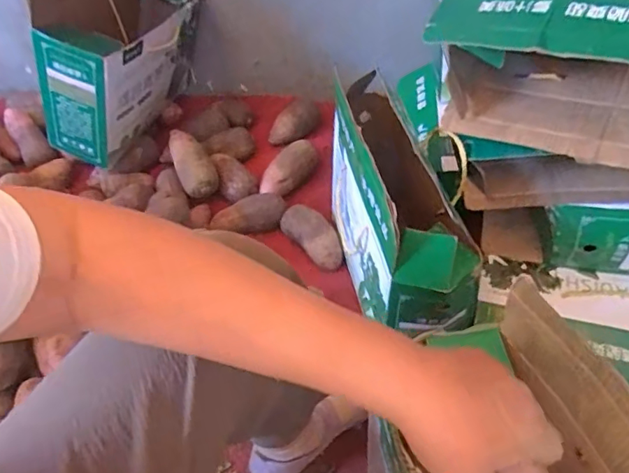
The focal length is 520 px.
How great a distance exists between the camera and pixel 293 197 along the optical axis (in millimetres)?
1072

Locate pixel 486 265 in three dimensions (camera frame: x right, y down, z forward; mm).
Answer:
(254, 43, 760)

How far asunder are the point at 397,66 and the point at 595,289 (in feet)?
2.280

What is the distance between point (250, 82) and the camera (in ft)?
4.037

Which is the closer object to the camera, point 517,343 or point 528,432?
point 528,432

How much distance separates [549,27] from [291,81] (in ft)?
2.720

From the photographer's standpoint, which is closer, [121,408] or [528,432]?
[528,432]

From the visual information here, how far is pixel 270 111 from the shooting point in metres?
1.255

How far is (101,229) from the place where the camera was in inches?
11.07

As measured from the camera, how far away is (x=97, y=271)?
0.271 meters

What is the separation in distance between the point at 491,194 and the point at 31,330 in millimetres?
602

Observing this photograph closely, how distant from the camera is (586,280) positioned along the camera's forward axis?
0.748 meters

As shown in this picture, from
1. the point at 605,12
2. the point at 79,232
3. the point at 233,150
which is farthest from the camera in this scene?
the point at 233,150

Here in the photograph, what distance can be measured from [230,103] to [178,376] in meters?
0.965

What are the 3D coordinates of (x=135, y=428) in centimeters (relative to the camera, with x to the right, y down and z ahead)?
(-12.5, 13.4, 36.0)

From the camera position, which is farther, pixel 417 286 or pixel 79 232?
pixel 417 286

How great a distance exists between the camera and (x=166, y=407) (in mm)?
383

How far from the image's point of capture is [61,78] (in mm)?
871

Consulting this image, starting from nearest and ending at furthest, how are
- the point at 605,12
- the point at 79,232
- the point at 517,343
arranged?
the point at 79,232, the point at 517,343, the point at 605,12

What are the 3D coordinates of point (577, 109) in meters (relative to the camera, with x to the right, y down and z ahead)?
(0.309, -0.149, 0.605)

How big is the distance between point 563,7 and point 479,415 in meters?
0.412

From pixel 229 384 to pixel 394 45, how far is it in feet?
3.183

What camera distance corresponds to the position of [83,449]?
35.6 cm
